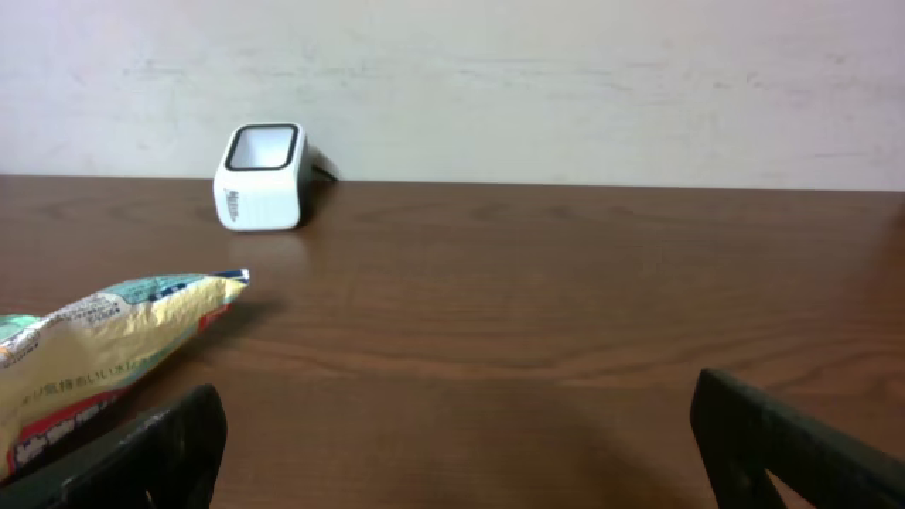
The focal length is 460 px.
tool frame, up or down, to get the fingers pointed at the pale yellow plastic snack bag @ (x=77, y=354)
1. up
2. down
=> 2. down
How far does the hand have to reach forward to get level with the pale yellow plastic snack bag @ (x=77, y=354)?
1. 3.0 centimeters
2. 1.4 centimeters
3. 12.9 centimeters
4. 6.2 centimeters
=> 3. 12.9 centimeters
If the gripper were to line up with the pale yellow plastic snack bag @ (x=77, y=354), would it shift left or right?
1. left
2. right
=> 1. left
